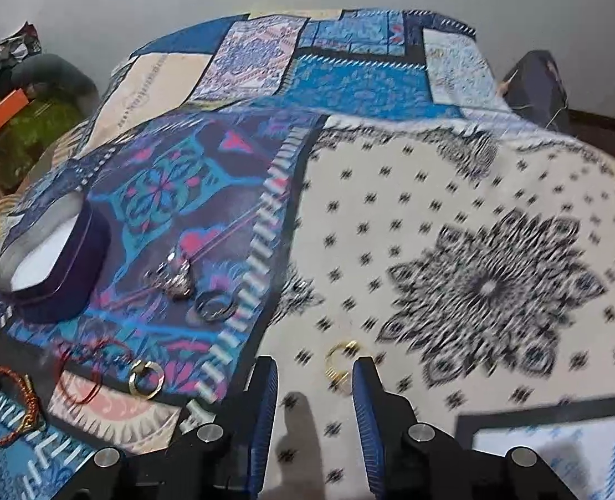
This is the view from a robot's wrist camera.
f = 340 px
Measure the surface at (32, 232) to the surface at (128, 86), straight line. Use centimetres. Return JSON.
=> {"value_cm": 46.9}
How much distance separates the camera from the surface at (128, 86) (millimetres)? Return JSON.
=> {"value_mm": 543}
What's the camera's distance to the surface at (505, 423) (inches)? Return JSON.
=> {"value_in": 3.3}
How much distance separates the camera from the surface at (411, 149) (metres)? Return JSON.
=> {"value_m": 0.213}
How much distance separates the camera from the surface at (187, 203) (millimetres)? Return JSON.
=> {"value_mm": 217}
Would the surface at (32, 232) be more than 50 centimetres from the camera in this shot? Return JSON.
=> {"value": false}
